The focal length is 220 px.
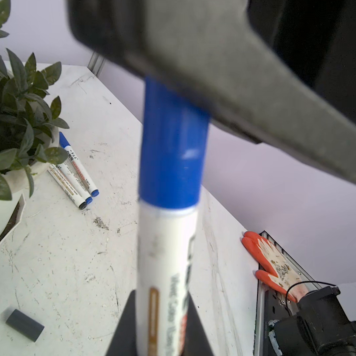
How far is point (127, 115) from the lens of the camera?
2.052 feet

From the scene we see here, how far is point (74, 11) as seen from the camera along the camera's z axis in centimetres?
3.4

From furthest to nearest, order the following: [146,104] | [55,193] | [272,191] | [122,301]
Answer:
[272,191]
[55,193]
[122,301]
[146,104]

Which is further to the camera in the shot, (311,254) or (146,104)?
(311,254)

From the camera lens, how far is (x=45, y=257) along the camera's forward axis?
0.880 feet

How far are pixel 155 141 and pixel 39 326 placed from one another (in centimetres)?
26.7

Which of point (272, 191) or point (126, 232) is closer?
point (126, 232)

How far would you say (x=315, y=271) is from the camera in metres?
0.71

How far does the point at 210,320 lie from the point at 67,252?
0.25m

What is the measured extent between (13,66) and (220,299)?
16.97 inches

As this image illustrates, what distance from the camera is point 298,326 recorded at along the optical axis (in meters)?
0.40

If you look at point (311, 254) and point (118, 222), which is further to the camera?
point (311, 254)

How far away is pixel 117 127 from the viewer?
55.5cm

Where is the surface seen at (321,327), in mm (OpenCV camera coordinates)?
(216, 213, 363)

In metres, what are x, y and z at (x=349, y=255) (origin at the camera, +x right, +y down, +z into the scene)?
(0.471, 0.200, 0.665)

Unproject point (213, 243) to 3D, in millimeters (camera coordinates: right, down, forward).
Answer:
(77, 136, 507)

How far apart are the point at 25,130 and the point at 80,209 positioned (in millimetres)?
203

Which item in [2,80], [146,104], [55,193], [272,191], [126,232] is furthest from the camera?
[272,191]

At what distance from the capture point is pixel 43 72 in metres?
0.16

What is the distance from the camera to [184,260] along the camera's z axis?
1.89 inches

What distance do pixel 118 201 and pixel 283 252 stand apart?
0.55m

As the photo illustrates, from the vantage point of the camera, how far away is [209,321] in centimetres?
37.0

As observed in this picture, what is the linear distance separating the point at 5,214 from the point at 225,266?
40.8 centimetres
